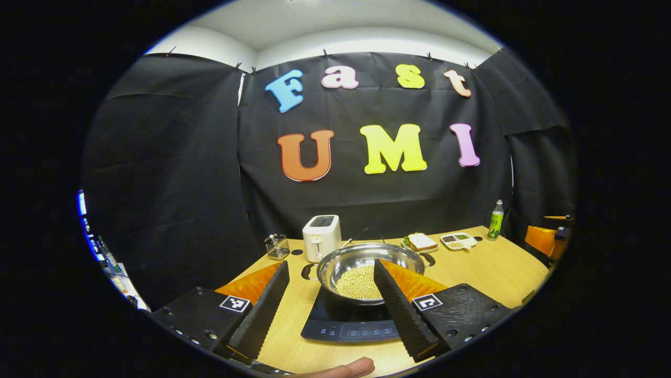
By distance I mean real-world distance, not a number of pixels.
The distance of the point at [322, 289] from the point at [406, 211] is about 62.6 centimeters.
The direct distance between the point at [235, 126] and the point at [245, 256] works out to 89.5 centimeters.
The estimated depth of the point at [235, 126] from the camera is 83.4 centimeters.
From the lens, the point at [322, 289] is about 38.9 centimeters away.
The nearer to the camera, of the point at [287, 92] and the point at [205, 231], is the point at [205, 231].
